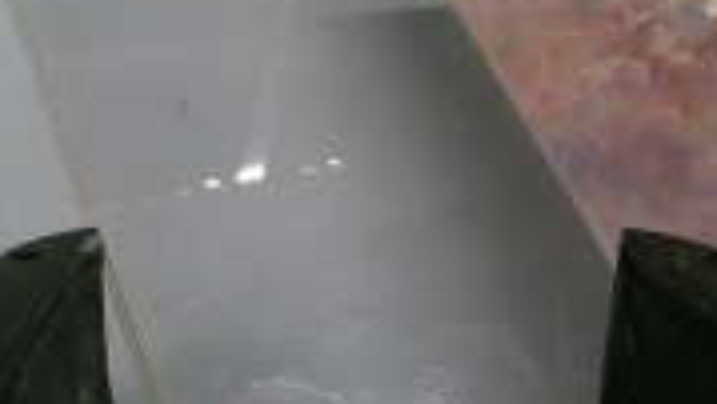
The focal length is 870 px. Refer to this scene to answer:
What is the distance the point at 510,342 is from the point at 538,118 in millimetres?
44

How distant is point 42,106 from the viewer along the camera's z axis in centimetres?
13.9

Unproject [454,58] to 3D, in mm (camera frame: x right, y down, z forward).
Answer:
(19, -29, 181)

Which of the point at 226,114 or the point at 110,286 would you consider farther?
the point at 226,114

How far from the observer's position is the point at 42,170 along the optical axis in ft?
0.441

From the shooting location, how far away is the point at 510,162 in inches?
6.94

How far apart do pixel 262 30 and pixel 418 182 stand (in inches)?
1.59

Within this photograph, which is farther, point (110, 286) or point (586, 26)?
point (586, 26)

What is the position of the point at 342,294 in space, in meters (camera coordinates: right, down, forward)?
(-0.003, 0.016, 0.148)

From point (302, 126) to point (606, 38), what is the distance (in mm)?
54

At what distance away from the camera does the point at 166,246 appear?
0.453ft

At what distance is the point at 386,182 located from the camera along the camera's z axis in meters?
0.161

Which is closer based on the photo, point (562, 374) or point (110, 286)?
point (110, 286)

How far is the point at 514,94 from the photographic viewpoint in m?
0.137

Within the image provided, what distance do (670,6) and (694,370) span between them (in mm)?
98

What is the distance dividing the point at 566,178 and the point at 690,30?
51 mm

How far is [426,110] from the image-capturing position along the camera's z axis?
0.173m

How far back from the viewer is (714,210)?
138 millimetres

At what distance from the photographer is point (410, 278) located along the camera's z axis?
155 millimetres

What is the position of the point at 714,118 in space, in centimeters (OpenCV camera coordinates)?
(5.9, -1.4, 15.1)

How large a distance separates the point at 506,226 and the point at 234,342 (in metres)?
0.061
